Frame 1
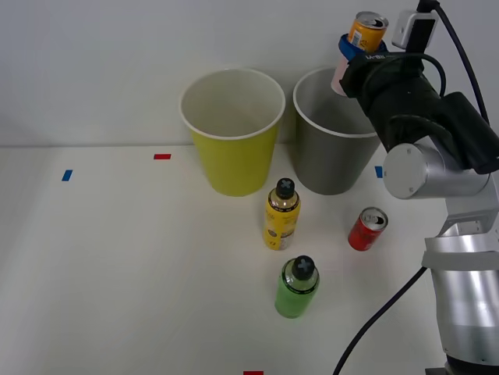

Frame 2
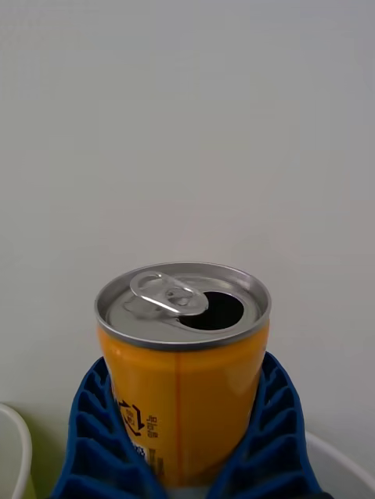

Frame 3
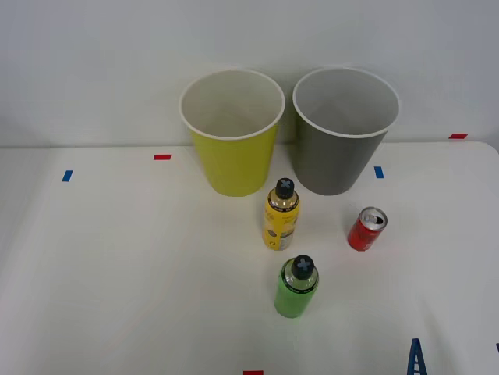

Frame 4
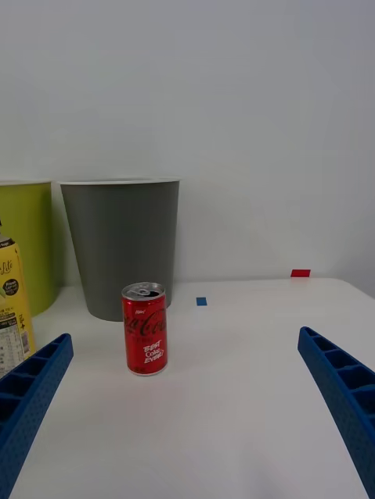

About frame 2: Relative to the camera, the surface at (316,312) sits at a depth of 189 mm.
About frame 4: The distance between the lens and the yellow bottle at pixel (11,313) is 357 mm.
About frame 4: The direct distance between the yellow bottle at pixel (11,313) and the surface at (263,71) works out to 590 mm.
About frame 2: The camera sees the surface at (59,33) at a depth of 155 mm.
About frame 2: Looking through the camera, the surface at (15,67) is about 164 mm away.
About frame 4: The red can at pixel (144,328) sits 358 mm from the camera.
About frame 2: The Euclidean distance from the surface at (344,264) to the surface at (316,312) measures 34 mm.
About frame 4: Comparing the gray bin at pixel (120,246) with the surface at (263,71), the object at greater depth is the surface at (263,71).
